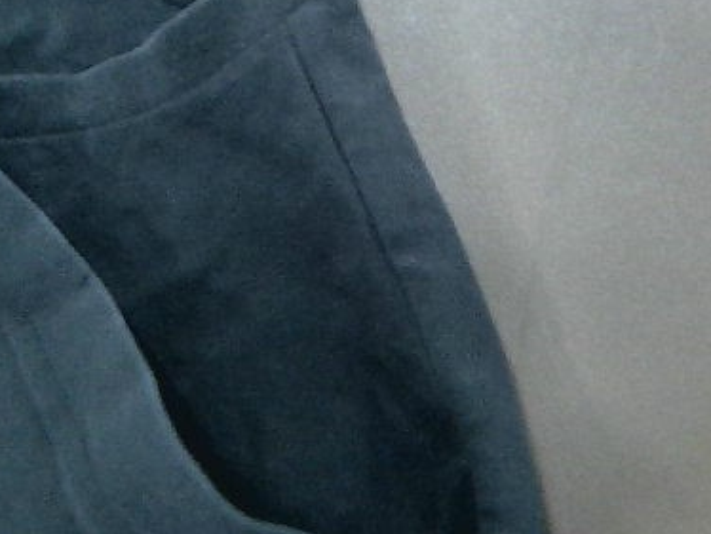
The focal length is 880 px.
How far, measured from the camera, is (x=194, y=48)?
192mm

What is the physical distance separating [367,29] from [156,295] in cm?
7.2

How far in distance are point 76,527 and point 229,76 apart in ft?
0.314

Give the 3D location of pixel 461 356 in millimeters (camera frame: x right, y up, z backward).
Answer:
(20, -17, -167)

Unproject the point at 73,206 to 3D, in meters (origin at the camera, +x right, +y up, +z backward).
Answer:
(-0.063, 0.014, -0.199)

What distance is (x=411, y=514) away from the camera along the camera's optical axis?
0.167 m

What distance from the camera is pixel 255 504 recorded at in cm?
17.6

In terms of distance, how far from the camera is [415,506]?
16.7cm

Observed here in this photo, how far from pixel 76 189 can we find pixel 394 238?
75 millimetres

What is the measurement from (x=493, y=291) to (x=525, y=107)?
38 millimetres

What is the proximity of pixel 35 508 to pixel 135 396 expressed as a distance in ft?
0.096

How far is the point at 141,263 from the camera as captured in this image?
0.628 ft

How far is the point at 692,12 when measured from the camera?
0.553 feet

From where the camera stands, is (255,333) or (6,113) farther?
(6,113)

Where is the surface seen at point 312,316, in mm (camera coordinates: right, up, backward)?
(-9, -10, -178)

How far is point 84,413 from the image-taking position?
178 mm

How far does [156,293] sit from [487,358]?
72 mm

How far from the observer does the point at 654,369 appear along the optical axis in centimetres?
16.1

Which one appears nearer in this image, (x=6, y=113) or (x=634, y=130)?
(x=634, y=130)

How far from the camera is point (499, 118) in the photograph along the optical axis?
17.7 centimetres

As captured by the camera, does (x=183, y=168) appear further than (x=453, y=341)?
Yes
